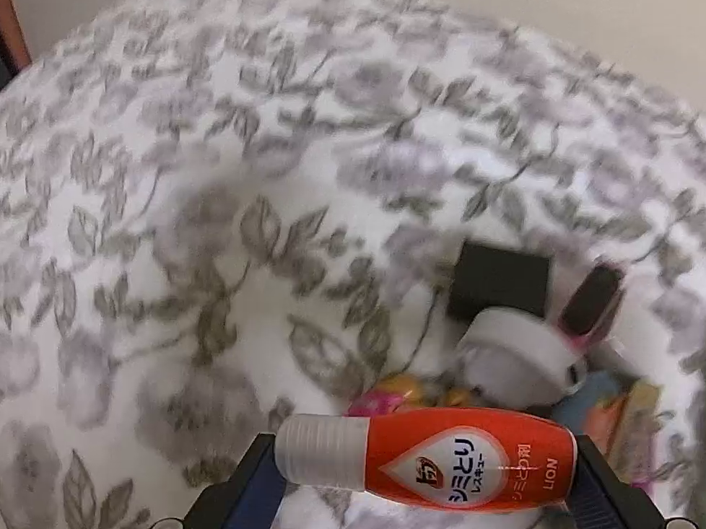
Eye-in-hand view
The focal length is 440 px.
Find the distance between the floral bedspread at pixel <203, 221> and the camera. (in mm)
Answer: 251 millimeters
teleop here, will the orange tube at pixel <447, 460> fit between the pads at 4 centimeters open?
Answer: Yes
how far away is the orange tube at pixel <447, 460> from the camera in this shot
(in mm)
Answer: 100 millimeters
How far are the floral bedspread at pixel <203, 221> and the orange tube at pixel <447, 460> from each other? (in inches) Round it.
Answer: 9 inches
